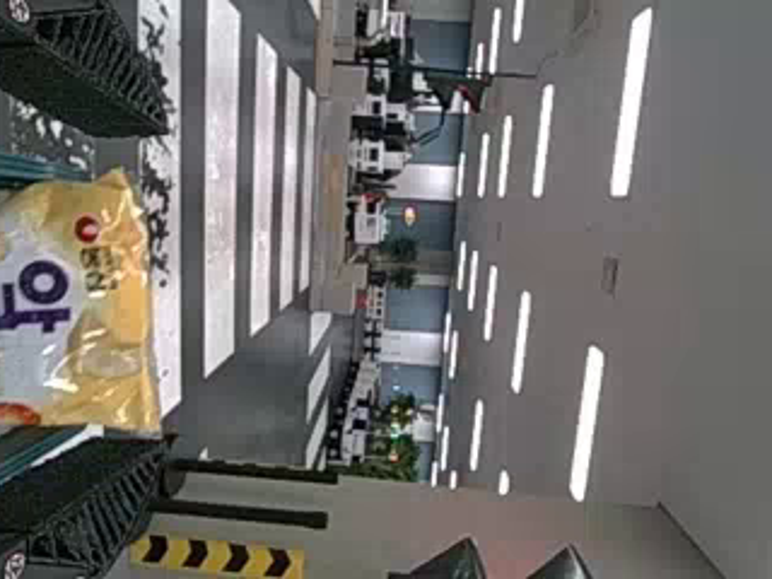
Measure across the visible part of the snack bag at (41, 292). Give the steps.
Physical size ≈ 15.7 cm
Edge pixels: (41, 184), (41, 423)
Size in pixels = 423 - 184 = 239 px
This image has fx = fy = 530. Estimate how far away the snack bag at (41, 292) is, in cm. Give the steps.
Distance = focal length * physical size / size in pixels = 530 * 15.7 / 239 = 34.8 cm
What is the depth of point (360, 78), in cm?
622.3
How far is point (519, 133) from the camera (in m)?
7.308
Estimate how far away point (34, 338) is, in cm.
32.4
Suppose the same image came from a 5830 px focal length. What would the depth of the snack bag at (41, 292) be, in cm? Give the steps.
Distance = focal length * physical size / size in pixels = 5830 * 15.7 / 239 = 383.0 cm
